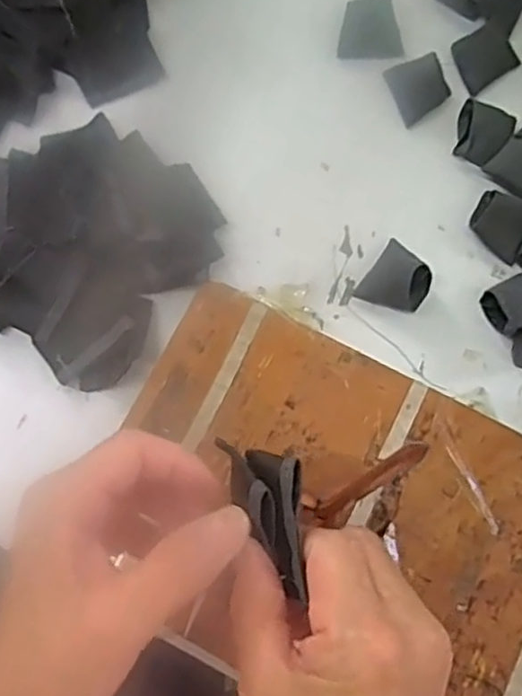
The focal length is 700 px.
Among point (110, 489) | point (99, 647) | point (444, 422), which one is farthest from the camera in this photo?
point (444, 422)

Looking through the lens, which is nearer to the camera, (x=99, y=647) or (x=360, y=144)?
(x=99, y=647)

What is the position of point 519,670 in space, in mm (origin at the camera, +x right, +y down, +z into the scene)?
(132, 165, 362)

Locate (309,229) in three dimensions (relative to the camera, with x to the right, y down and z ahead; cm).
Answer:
(3.0, -7.4, 43.3)

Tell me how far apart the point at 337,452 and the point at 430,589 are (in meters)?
0.085

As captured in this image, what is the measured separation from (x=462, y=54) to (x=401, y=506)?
29.7 cm

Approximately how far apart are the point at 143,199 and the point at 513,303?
0.223 metres

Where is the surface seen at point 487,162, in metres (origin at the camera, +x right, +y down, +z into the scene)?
(0.141, -0.115, 0.433)

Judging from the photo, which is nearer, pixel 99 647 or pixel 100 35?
pixel 99 647

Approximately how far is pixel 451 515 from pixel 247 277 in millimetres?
178

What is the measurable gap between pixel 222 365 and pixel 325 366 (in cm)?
5.8

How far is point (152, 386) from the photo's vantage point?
15.52 inches

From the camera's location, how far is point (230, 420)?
390mm

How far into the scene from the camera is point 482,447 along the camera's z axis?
0.389 meters

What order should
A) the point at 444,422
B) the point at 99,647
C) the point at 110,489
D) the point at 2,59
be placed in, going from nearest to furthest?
the point at 99,647 < the point at 110,489 < the point at 444,422 < the point at 2,59

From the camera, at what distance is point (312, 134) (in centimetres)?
45.6

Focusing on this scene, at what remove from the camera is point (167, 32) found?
1.552 ft

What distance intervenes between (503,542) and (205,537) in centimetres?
21.1

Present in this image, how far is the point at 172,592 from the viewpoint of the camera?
22.2cm

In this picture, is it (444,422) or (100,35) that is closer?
(444,422)

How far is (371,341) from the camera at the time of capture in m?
0.416

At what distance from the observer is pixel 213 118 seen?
0.457 m

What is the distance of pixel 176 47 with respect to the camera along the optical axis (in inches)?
18.51
